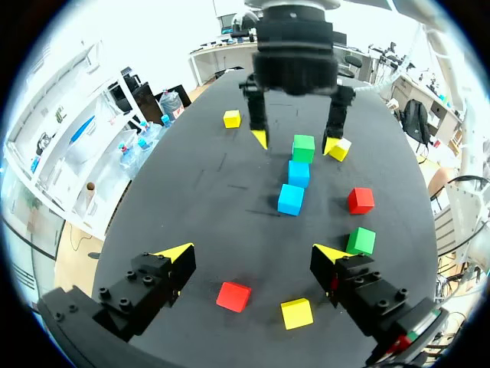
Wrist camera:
Question: If a cord tied at the lens exactly reached the blue cube seen at <289, 202>, would it be too short for the yellow cube seen at <296, 310>?
Answer: No

Question: If depth keying removed only the more distant of the yellow cube seen at <296, 310> and the blue cube seen at <289, 202>, would the blue cube seen at <289, 202> disappear from the picture?
Answer: Yes

